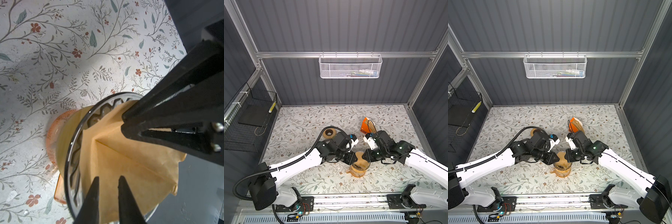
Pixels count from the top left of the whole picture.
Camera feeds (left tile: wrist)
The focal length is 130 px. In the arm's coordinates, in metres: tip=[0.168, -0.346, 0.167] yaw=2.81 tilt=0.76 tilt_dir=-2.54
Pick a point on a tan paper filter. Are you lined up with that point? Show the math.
Tan paper filter: pixel (133, 164)
Where the gripper would land, going straight down: (64, 152)
Offset right in the picture ≈ 0.046 m
Offset up in the picture ≈ 0.003 m
Picture right, in the arm's axes = (cos(yaw), sin(yaw)) = (cos(2.81), sin(2.81)) = (-0.946, 0.326)
Picture up, in the arm's axes = (-sin(yaw), cos(yaw)) = (-0.326, -0.946)
Move = offset right · picture right + offset up · picture up = 0.046 · (-0.946, 0.326) + 0.003 · (-0.326, -0.946) = (-0.044, 0.012) m
Target = tip + move = (0.168, -0.346) + (-0.044, 0.012) = (0.124, -0.334) m
Length of the move = √((-0.044)² + 0.012²) = 0.046 m
Lined up (within 0.02 m)? 0.046 ≥ 0.02, so no
